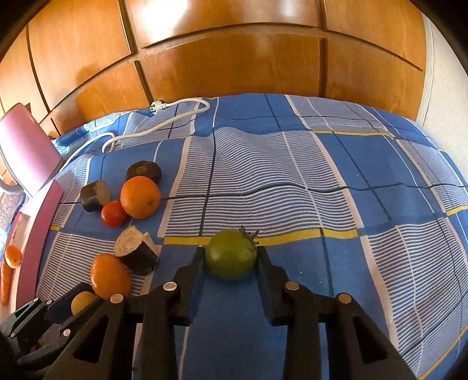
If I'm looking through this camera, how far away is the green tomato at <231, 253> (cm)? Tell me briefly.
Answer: From the viewpoint of this photo, the green tomato at <231, 253> is 10 cm away.
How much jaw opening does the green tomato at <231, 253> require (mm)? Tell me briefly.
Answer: The estimated width of the green tomato at <231, 253> is 31 mm.
